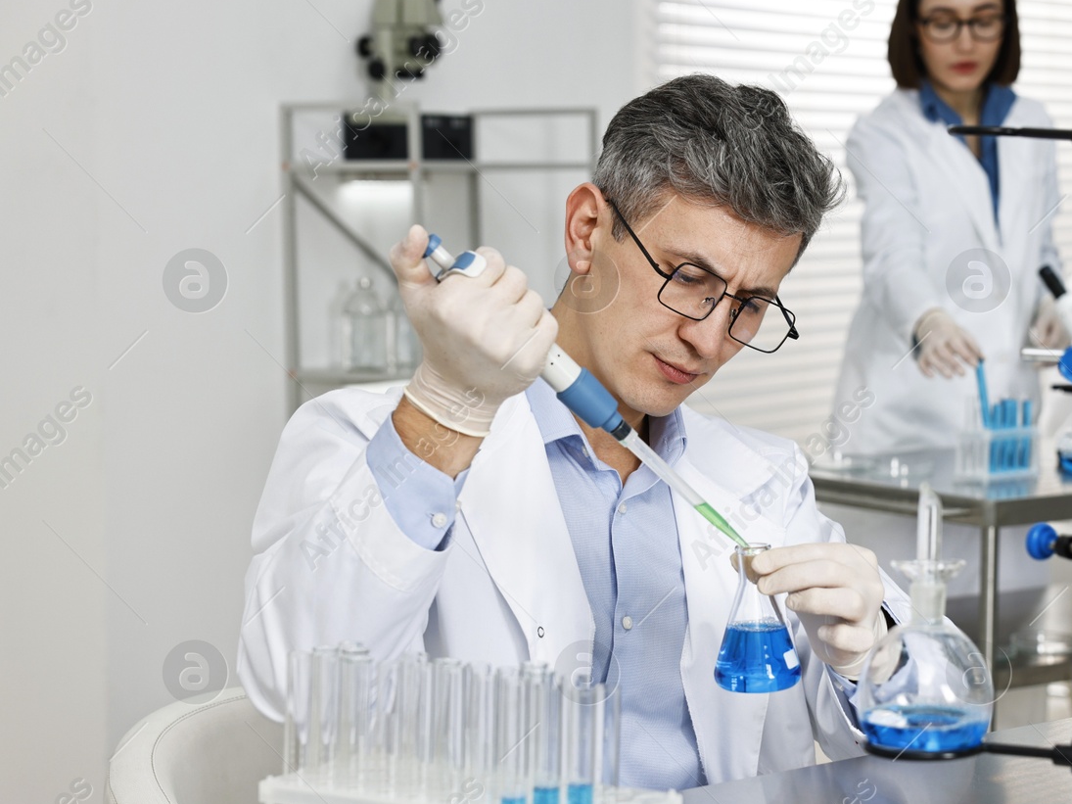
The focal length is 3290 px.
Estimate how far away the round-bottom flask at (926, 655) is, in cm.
170.8
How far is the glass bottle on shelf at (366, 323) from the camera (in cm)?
405.3
